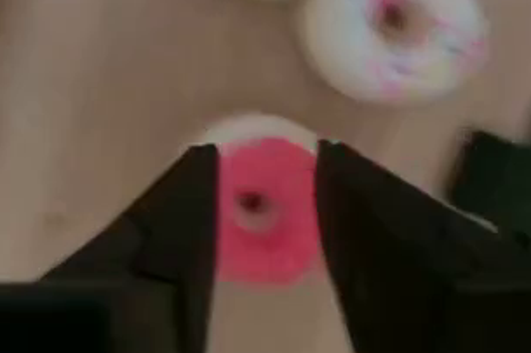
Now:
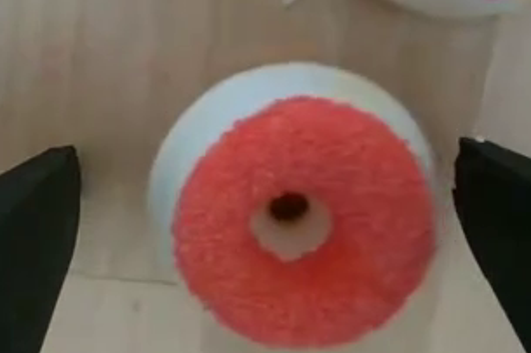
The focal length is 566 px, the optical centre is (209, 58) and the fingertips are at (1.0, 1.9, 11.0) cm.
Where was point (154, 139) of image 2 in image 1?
[180, 140]
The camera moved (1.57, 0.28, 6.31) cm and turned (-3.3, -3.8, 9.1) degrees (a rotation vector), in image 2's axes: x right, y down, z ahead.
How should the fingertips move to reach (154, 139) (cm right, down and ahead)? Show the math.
Same point in image 1: (180, 140)
Lens distortion: small
Corrected for the turn = (180, 140) rotated by (3.3, 3.8, -9.1) degrees = (228, 108)
Shift in x = 228 - 154 = 74 px
Pixels from centre = 228 - 209 = 19 px
Depth = (focal length * move right - pixels from centre * move ahead) / shift = (566 * 1.57 - 19 * 6.31) / 74 = (888.62 - 119.89) / 74 = 768.73 / 74 = 10.4 cm
Right of the camera = (x - centre x) * depth / focal length = (154 - 209) * 10.4 / 566 = -1.0 cm
Down from the camera = (y - centre y) * depth / focal length = (139 - 58) * 10.4 / 566 = 1.5 cm
From the fingertips = (right, down, depth) - fingertips = (-1.0, 1.5, 10.4) - (1.0, 1.9, 11.0) = (-2.0, -0.4, -0.6) cm
Would closing now pinch that exact spot? maybe
